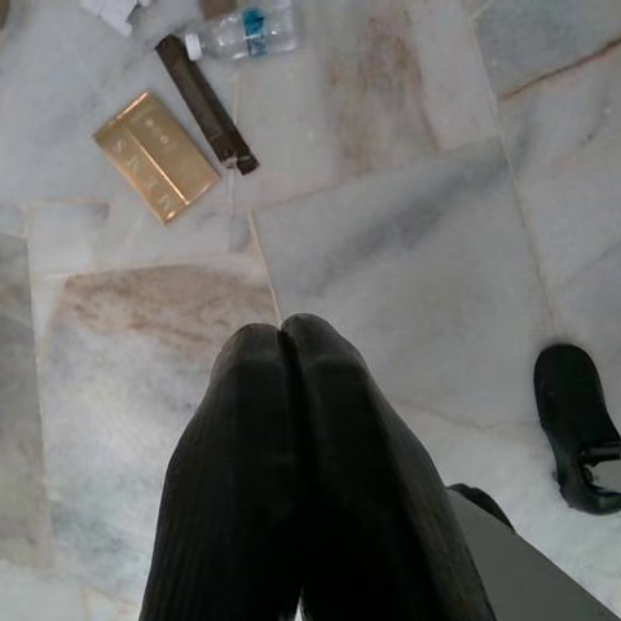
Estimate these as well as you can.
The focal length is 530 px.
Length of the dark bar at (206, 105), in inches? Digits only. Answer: 7.2
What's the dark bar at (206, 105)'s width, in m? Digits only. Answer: 0.037
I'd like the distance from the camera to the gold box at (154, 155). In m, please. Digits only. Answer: 0.635
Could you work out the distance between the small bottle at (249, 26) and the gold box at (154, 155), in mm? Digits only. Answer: 185
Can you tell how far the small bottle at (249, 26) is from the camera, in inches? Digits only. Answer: 24.0
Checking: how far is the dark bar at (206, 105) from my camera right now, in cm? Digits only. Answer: 62.2
